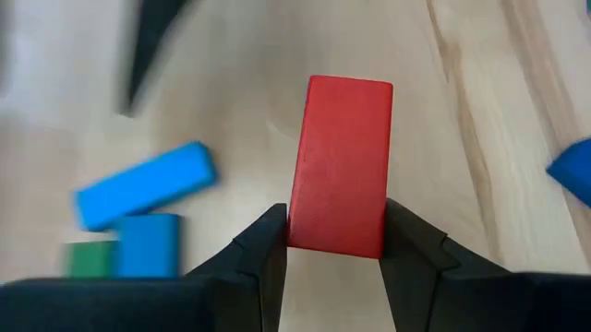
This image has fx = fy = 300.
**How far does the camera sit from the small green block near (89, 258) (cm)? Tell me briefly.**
Estimated at 15.6 cm.

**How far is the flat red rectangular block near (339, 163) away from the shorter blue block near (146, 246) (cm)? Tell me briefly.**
Roughly 12.1 cm in a straight line.

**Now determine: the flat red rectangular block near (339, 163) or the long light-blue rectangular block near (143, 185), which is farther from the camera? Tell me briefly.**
The long light-blue rectangular block lies farther out.

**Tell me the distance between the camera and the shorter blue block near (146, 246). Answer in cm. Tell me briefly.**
Roughly 15.6 cm from the viewpoint.

